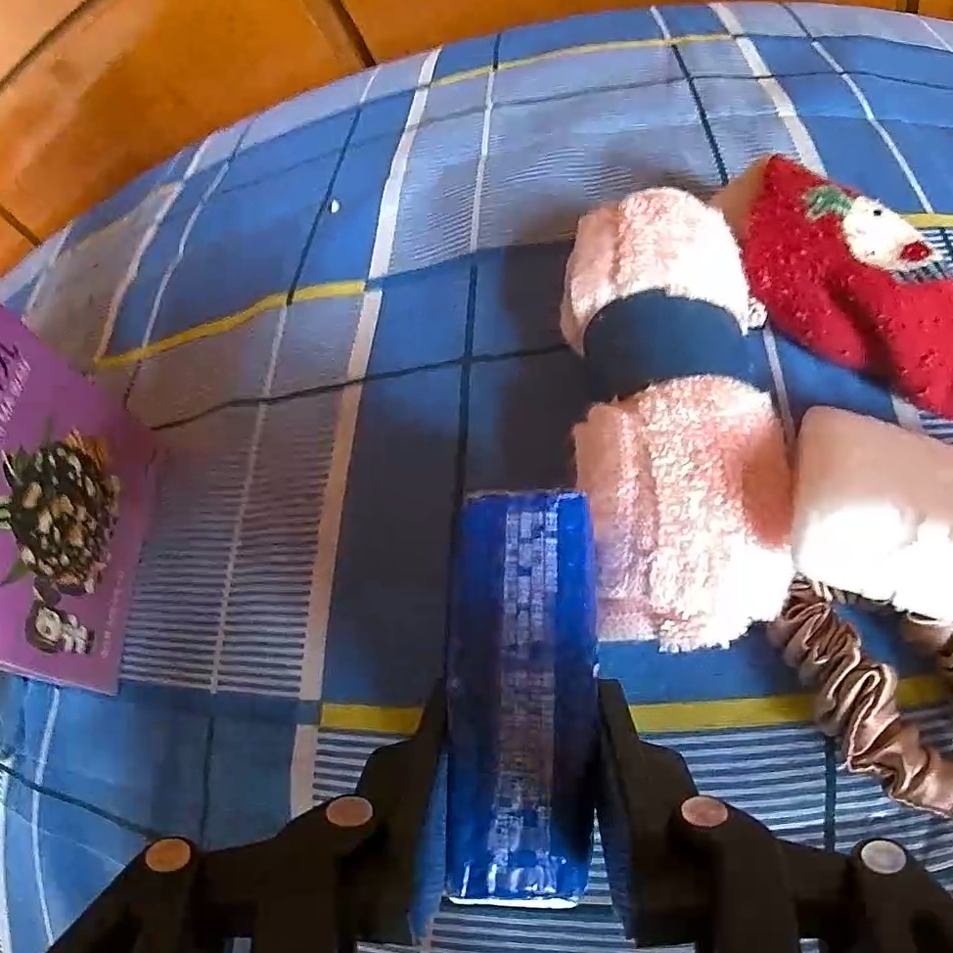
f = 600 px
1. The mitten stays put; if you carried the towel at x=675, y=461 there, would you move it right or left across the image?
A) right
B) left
A
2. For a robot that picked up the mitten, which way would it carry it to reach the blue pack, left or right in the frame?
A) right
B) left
B
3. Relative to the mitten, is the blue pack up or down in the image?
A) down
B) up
A
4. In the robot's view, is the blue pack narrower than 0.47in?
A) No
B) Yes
A
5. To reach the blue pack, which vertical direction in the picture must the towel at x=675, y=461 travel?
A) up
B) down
B
